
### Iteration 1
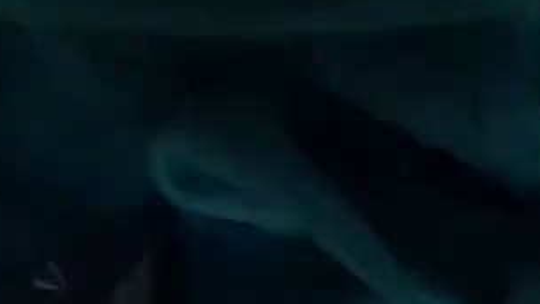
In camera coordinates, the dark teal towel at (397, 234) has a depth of 8.3 cm.
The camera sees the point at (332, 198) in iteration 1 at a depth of 8.4 cm.

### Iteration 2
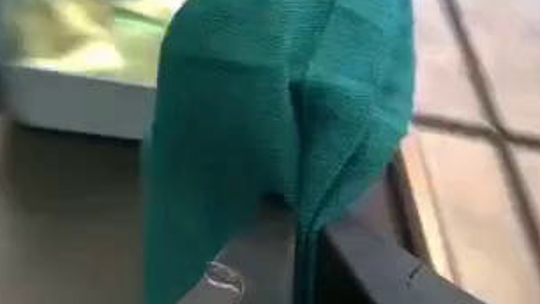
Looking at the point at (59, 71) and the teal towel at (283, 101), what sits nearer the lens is the teal towel at (283, 101).

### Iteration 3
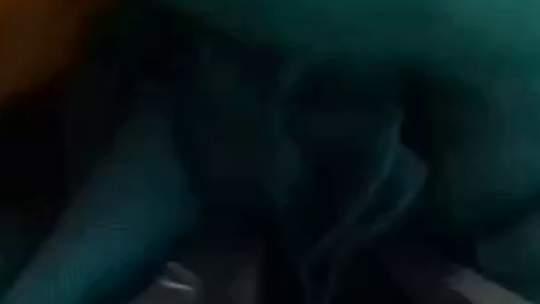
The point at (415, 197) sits 8.8 cm from the camera.
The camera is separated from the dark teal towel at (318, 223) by 8.8 cm.
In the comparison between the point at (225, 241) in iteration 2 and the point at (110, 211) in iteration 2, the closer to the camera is the point at (225, 241) in iteration 2.
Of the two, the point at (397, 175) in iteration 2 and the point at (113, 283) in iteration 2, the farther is the point at (397, 175) in iteration 2.

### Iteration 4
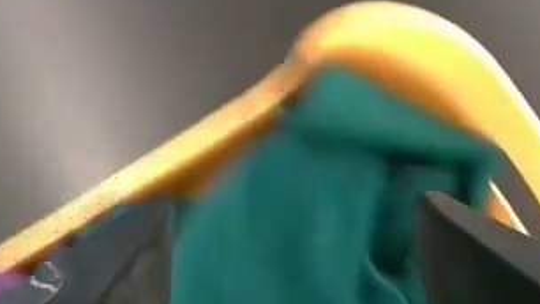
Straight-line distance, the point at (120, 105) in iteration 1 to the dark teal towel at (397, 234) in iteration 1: 4.7 cm.
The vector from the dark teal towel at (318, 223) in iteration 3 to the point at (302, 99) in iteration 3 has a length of 1.9 cm.

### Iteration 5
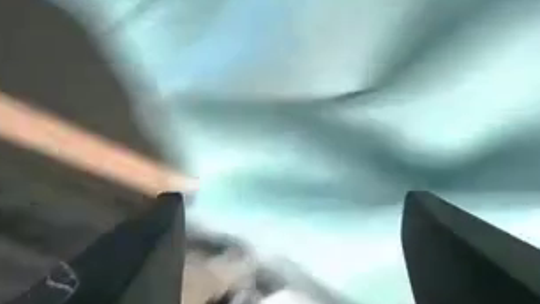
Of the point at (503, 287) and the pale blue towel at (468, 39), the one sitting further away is the pale blue towel at (468, 39).

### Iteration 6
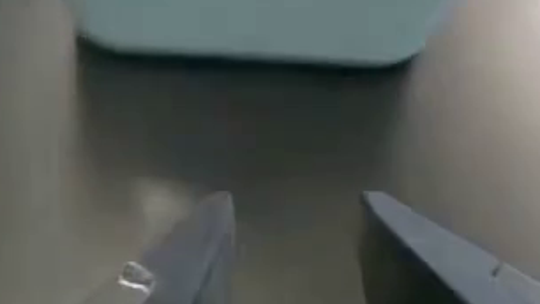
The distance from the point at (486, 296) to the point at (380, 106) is 31.0 cm.
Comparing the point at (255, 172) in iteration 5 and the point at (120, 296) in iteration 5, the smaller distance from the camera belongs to the point at (120, 296) in iteration 5.
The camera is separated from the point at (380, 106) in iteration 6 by 37.1 cm.
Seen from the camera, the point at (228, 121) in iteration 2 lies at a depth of 10.7 cm.
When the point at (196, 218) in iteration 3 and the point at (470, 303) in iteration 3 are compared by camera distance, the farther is the point at (196, 218) in iteration 3.
